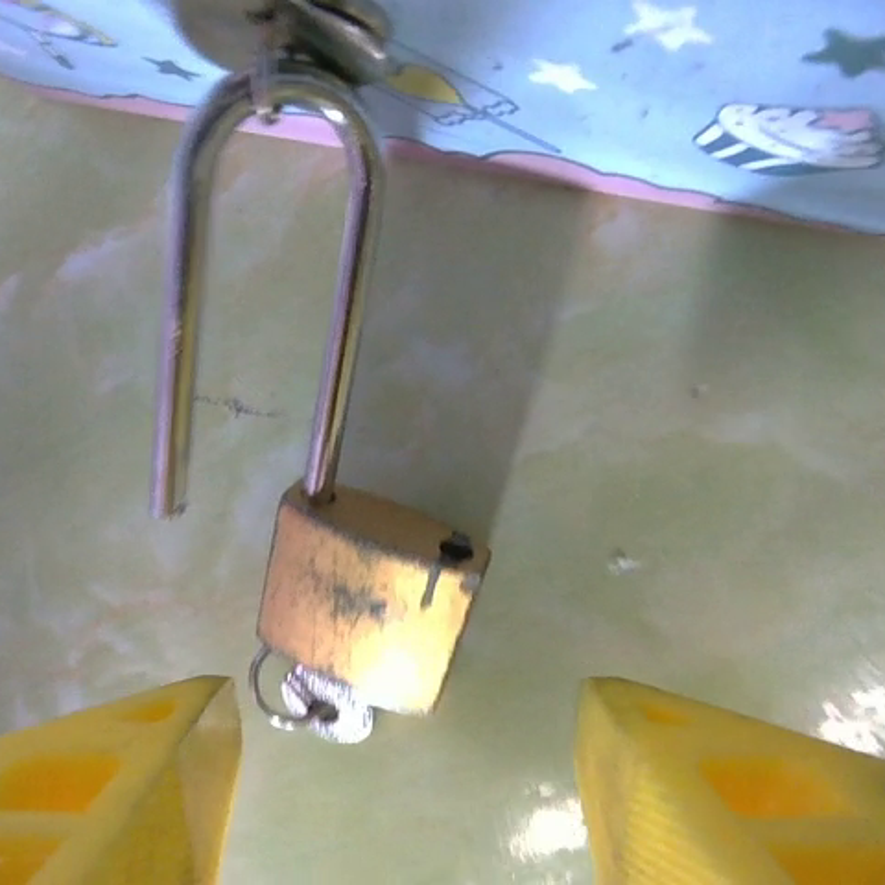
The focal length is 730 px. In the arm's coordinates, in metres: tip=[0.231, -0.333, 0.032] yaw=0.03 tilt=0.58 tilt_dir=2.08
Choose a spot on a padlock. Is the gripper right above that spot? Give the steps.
Padlock: at (373, 581)
Where the gripper would land: (414, 658)
Offset right in the image: about -0.005 m
Offset up in the image: about 0.011 m
Image right, in the arm's axes = (cos(yaw), sin(yaw)) = (cos(0.03), sin(0.03)) = (1.000, 0.030)
Image up, in the arm's axes = (-sin(yaw), cos(yaw)) = (-0.030, 1.000)
Move = offset right * image right + offset up * image up = -0.005 * (1.000, 0.030) + 0.011 * (-0.030, 1.000) = (-0.005, 0.011) m
Goal = tip + move = (0.231, -0.333) + (-0.005, 0.011) = (0.226, -0.322) m
Distance to move = sqrt((-0.005)^2 + 0.011^2) = 0.012 m
Lined up (within 0.02 m)? 0.012 < 0.02, so yes
